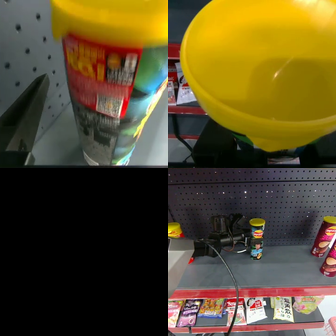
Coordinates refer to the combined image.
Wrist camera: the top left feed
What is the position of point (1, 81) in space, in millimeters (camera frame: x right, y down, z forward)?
(-76, -2, 147)

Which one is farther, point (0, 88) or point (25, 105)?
point (0, 88)

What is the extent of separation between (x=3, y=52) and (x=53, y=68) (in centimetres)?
7.0

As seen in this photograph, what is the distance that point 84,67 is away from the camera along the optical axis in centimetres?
6.5

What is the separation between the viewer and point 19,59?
0.509ft

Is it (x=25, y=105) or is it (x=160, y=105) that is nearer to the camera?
(x=25, y=105)

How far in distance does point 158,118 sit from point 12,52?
0.732 feet

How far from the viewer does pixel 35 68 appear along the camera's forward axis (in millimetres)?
179

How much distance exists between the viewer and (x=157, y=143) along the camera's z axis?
0.207 meters

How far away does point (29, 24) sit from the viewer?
0.504 ft

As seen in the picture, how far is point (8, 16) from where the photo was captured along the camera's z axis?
13.5 cm

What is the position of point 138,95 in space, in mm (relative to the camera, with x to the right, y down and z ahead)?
(25, 5, 68)

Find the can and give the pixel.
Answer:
(111, 88)

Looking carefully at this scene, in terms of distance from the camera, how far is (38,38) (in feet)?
0.551

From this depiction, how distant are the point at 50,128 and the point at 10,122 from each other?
168 mm

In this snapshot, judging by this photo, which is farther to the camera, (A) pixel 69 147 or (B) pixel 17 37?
(A) pixel 69 147

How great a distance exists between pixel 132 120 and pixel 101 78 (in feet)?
0.116

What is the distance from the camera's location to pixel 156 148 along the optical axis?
20.2 centimetres
